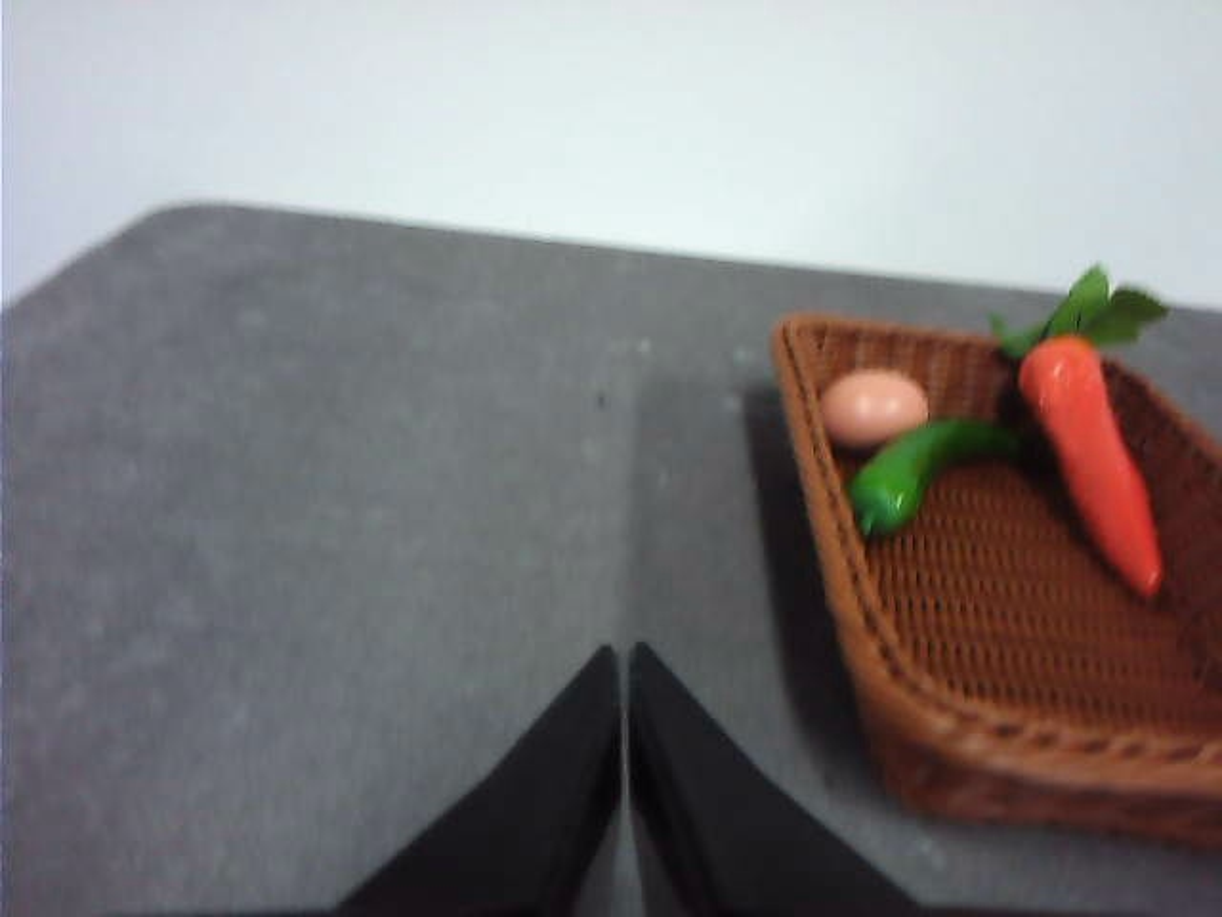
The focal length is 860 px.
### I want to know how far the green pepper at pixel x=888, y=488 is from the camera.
36.7 centimetres

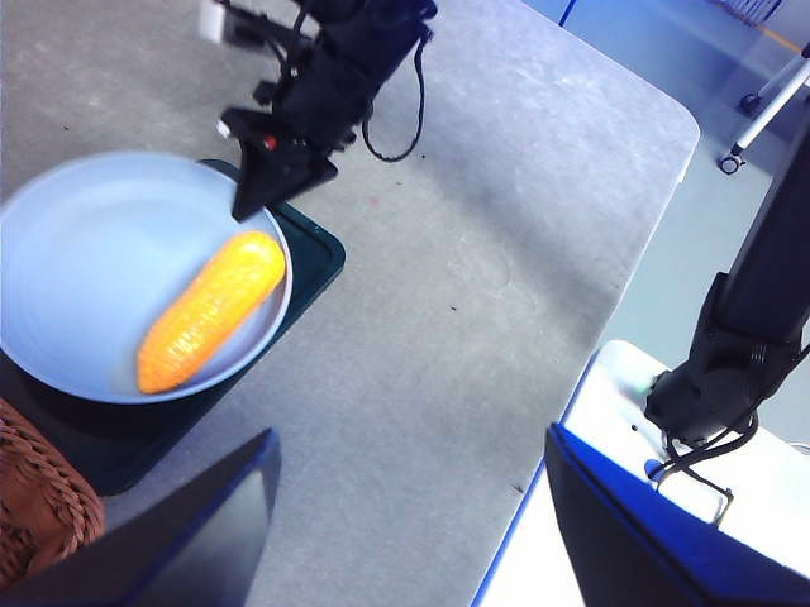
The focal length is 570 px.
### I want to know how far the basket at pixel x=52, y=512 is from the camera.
31.4 centimetres

